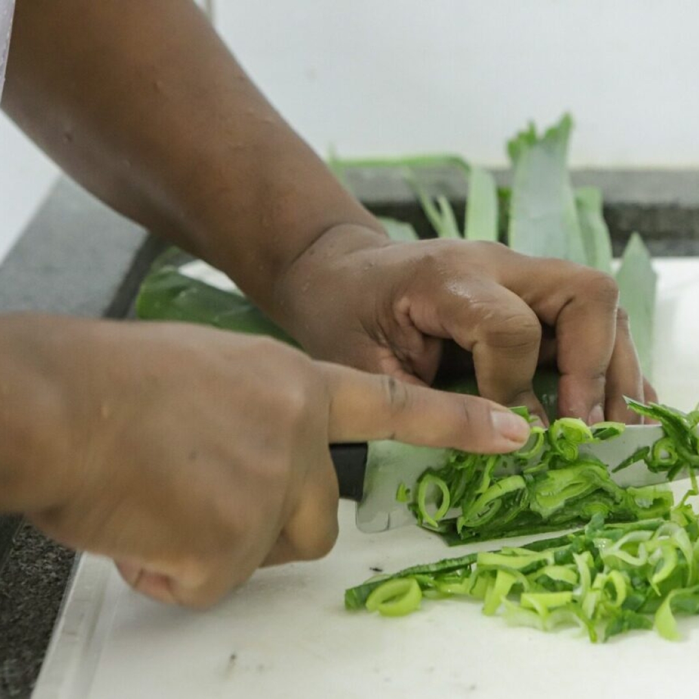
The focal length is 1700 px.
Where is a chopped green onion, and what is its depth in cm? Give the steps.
Position in the image: (395, 597)
Opposite edges: (366, 605), (421, 591)
Apparent size = √((421 - 366)² + (605 - 591)²) = 57 px
True size ≈ 2.2 cm
Distance = focal length × true size / apparent size = 1700 × 2.2 / 57 = 65.6 cm
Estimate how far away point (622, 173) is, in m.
1.146
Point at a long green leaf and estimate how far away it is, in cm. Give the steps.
Position in the image: (201, 304)
Opposite edges: (141, 287), (294, 342)
Apparent size = √((294 - 141)² + (342 - 287)²) = 163 px
True size ≈ 8.2 cm
Distance = focal length × true size / apparent size = 1700 × 8.2 / 163 = 85.5 cm
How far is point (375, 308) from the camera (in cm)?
76.5
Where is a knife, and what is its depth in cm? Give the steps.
Position in the image: (411, 461)
Opposite edges: (338, 481), (685, 472)
Apparent size = √((685 - 338)² + (481 - 472)²) = 347 px
True size ≈ 14.2 cm
Distance = focal length × true size / apparent size = 1700 × 14.2 / 347 = 69.6 cm
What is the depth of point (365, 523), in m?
0.710
